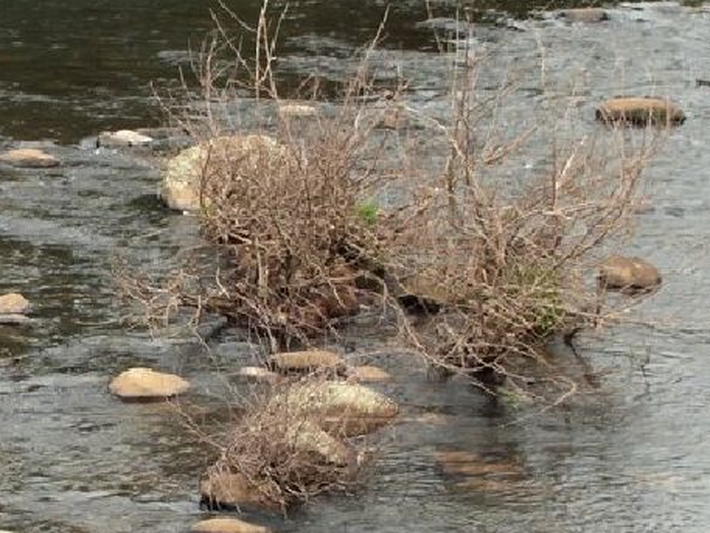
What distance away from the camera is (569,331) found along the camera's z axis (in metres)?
13.5

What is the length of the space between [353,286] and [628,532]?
10.6 ft

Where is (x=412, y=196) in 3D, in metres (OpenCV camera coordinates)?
(0.27, -0.34, 13.77)

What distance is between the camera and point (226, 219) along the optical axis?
13939mm

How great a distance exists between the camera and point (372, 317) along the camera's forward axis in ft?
45.5

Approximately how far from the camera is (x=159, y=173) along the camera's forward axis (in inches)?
677

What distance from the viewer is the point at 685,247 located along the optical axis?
15.5 m

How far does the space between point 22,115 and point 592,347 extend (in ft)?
21.8

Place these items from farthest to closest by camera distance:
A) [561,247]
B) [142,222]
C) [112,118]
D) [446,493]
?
[112,118]
[142,222]
[561,247]
[446,493]

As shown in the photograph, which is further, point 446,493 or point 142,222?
point 142,222

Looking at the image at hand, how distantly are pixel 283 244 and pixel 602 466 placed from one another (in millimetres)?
2399

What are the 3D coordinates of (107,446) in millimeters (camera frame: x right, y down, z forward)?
(-1024, 749, 11757)

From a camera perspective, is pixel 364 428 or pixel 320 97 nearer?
pixel 364 428

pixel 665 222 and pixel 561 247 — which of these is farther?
pixel 665 222

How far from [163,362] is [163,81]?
7.52m

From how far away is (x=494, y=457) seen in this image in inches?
464

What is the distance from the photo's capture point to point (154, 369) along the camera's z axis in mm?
12968

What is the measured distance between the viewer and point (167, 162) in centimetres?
1652

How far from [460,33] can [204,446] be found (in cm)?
1158

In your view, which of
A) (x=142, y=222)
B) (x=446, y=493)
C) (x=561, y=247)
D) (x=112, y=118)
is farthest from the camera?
(x=112, y=118)

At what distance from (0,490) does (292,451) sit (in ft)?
3.87

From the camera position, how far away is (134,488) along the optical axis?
1121 centimetres

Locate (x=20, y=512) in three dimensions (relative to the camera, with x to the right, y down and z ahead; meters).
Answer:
(-1.28, 0.94, 10.85)
